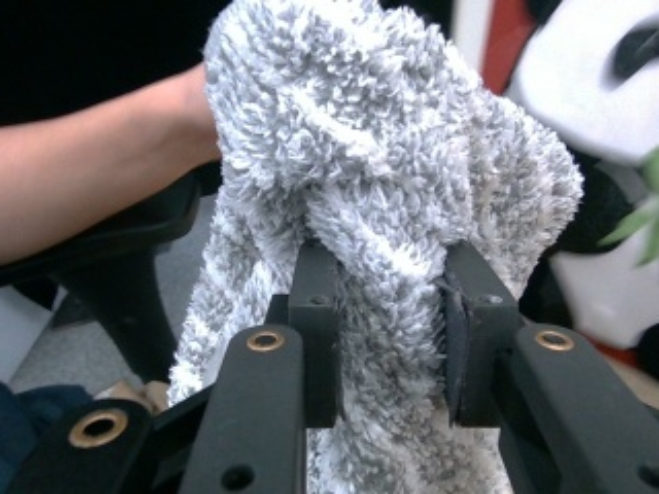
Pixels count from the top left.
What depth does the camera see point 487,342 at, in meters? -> About 0.076 m.
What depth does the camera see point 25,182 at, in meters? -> About 0.324 m.
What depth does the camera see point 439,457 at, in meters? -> About 0.095 m.
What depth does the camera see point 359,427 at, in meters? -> About 0.093 m.
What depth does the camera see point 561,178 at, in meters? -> About 0.111 m.
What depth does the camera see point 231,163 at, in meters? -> About 0.093 m.
